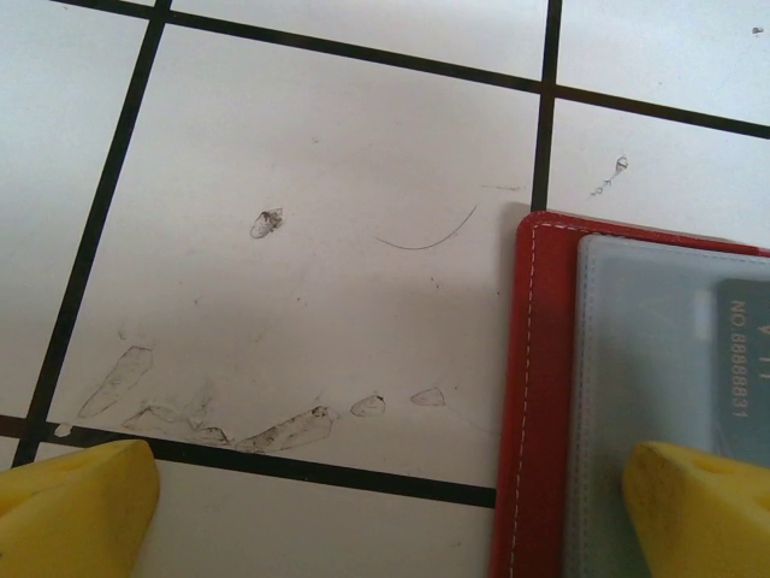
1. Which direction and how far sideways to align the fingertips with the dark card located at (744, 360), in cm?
7.5 cm right.
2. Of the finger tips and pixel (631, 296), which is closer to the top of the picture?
Pixel (631, 296).
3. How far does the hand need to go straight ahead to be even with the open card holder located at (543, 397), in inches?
0.5 in.
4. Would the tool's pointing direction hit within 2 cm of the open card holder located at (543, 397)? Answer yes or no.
No.
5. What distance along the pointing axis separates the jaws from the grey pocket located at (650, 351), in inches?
0.7 in.
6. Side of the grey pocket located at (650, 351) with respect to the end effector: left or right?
Right.
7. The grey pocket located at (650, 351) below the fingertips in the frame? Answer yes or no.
No.
